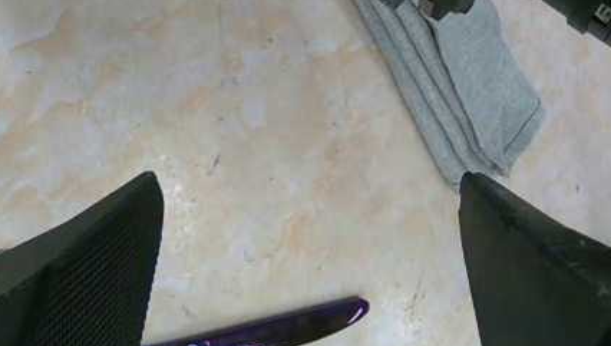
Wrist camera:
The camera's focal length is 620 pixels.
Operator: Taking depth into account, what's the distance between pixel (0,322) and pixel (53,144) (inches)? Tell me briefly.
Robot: Pixel (0,322) and pixel (53,144) are 7.4 in apart.
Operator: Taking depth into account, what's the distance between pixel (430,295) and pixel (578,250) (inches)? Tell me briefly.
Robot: Pixel (430,295) and pixel (578,250) are 12.5 in apart.
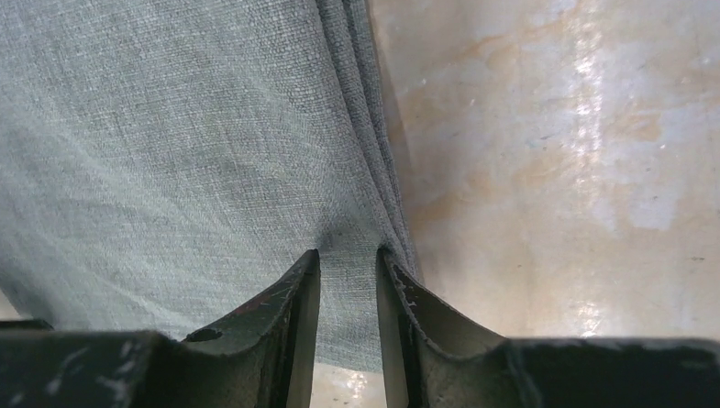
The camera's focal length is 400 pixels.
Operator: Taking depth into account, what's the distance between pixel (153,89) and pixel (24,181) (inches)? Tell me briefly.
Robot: Pixel (153,89) and pixel (24,181) are 3.9 in apart.
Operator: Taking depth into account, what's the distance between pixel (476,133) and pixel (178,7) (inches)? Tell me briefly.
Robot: Pixel (476,133) and pixel (178,7) are 4.0 in apart.
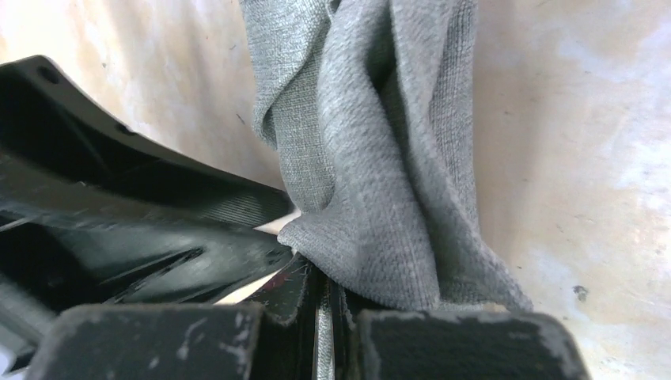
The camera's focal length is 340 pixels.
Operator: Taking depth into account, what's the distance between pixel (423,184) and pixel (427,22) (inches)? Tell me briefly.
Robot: Pixel (423,184) and pixel (427,22) are 1.8 in apart.
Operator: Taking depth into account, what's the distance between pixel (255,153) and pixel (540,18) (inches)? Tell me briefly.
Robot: Pixel (255,153) and pixel (540,18) are 5.1 in apart.
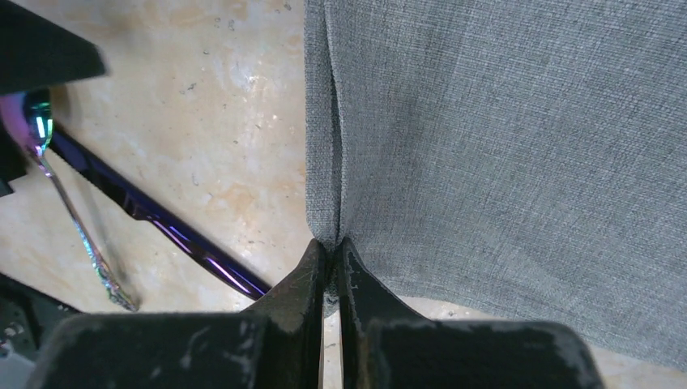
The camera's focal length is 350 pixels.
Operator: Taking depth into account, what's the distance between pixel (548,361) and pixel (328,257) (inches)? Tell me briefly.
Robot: Pixel (548,361) and pixel (328,257) are 3.7 in apart.
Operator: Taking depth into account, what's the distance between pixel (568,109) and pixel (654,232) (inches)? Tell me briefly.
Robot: Pixel (568,109) and pixel (654,232) are 2.3 in apart.
